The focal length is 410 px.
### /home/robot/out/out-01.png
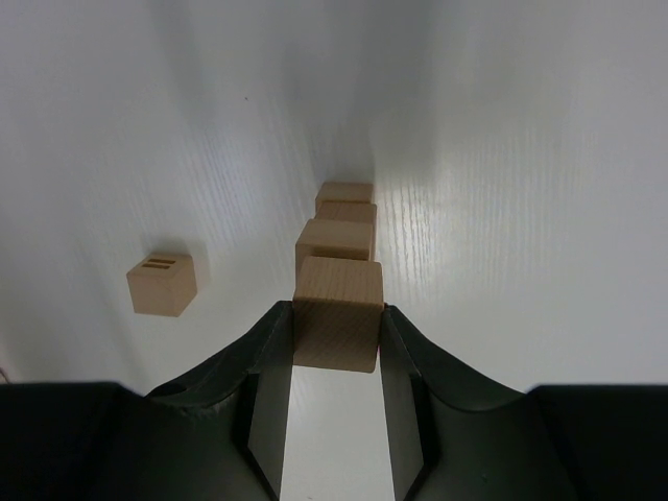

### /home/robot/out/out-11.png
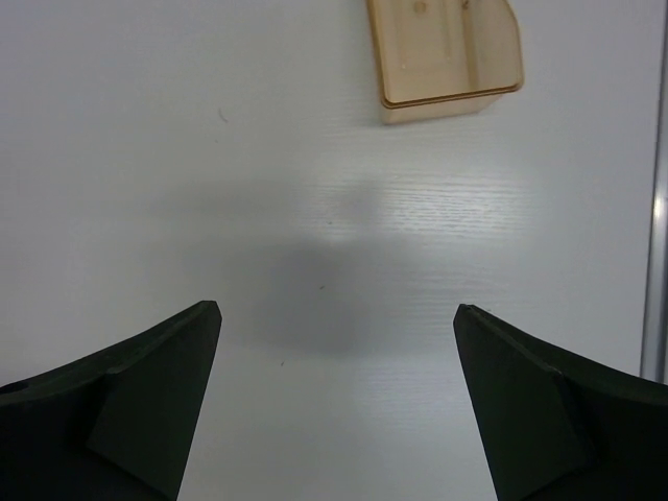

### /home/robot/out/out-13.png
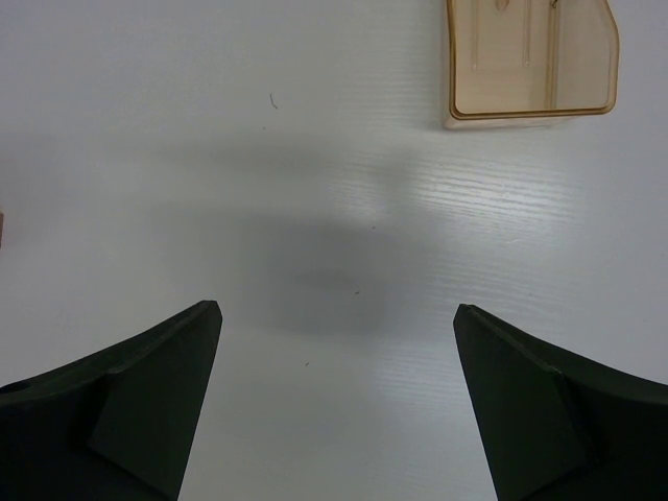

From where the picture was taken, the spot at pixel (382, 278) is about 29.1 centimetres away.
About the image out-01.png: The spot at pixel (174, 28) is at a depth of 21.2 centimetres.
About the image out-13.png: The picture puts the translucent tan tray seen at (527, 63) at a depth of 25.7 centimetres.
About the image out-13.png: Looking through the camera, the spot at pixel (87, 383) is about 7.5 centimetres away.
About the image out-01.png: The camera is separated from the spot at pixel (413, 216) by 24.4 centimetres.
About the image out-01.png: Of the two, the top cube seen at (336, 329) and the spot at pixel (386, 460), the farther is the spot at pixel (386, 460).
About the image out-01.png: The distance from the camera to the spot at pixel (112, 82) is 22.8 centimetres.
